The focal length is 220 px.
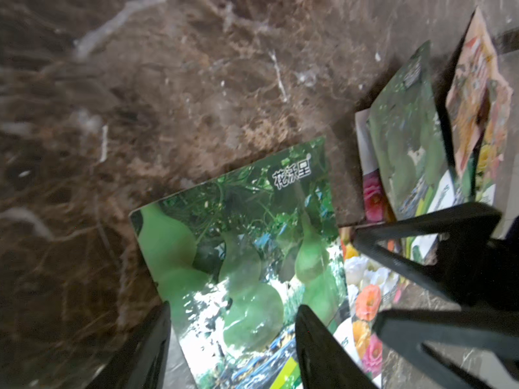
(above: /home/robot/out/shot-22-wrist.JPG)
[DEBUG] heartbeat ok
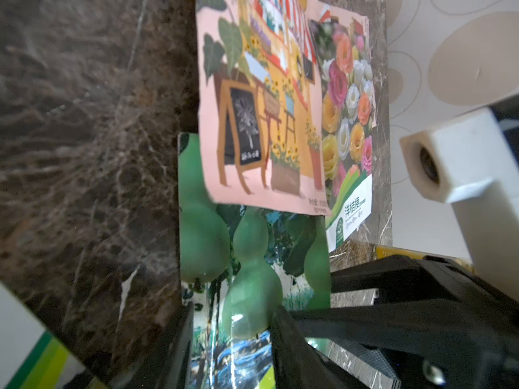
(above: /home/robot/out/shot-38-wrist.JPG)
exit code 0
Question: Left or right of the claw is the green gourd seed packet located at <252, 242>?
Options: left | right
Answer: right

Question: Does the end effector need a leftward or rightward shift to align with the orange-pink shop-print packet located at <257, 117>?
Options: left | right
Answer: right

